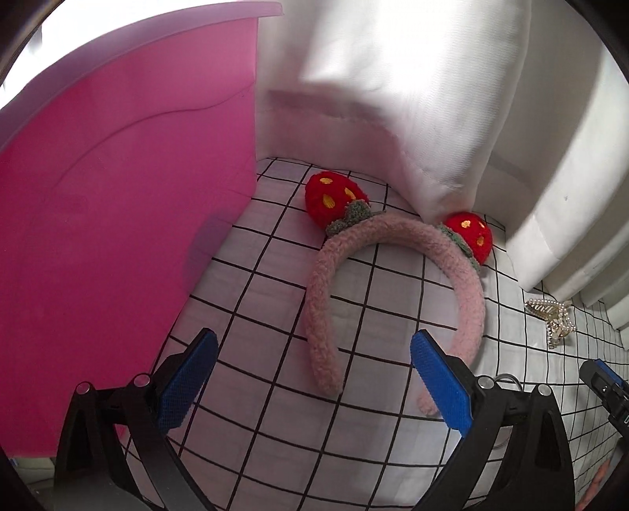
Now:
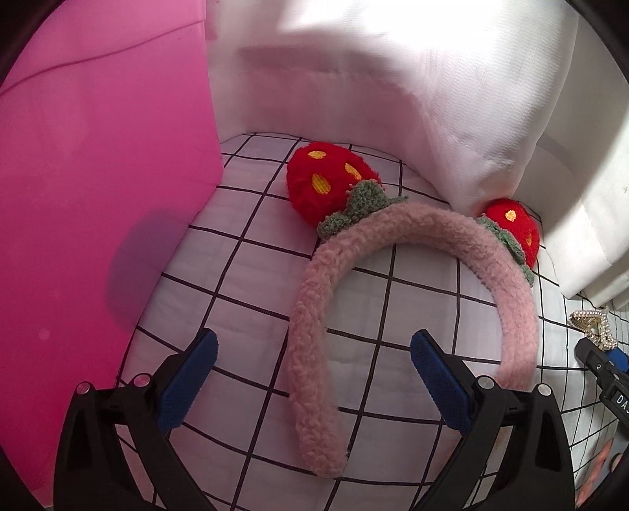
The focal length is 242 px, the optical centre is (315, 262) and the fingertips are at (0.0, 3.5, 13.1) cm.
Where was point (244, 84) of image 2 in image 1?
[270, 119]
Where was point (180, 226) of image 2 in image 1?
[226, 225]
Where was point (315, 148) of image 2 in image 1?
[325, 175]
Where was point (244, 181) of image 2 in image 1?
[272, 195]
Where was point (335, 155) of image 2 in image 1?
[338, 181]
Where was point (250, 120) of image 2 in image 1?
[273, 147]
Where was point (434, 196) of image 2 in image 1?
[408, 210]
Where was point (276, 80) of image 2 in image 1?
[295, 118]
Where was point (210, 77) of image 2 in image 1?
[254, 118]
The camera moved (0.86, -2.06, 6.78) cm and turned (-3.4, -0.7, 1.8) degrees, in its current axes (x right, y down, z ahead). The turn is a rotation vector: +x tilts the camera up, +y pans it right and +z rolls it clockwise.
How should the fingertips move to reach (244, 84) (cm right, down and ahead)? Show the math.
Match in image 1: (270, 119)
Lens distortion: too large to triangulate
Depth ~ 16.3 cm
Right of the camera ~ -6.2 cm
Down from the camera ~ -15.7 cm
From the fingertips = (right, down, depth) - fingertips = (-6.2, -15.7, 16.3) - (0.0, 3.5, 13.1) = (-6.2, -19.2, 3.2) cm
Would the fingertips close on that exact spot? no
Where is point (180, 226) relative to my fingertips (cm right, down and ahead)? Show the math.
Match in image 1: (226, 225)
Lens distortion: too large to triangulate
Depth ~ 13.6 cm
Right of the camera ~ -8.6 cm
Down from the camera ~ -2.3 cm
From the fingertips = (right, down, depth) - fingertips = (-8.6, -2.3, 13.6) - (0.0, 3.5, 13.1) = (-8.6, -5.8, 0.5) cm
Would the fingertips close on that exact spot? no
